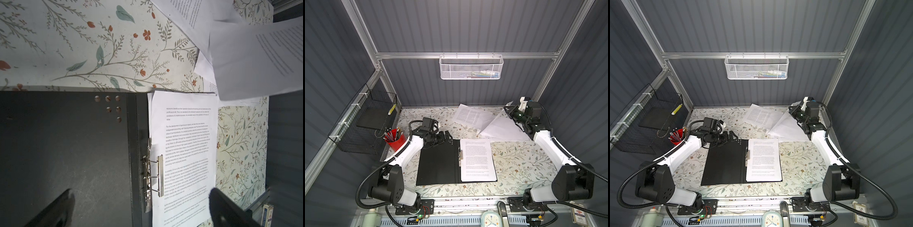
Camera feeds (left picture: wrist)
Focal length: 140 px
Question: Tell me the gap between the fingertips and the metal spine clip at [154, 175]. Answer in cm. Digits only.
Answer: 16.6

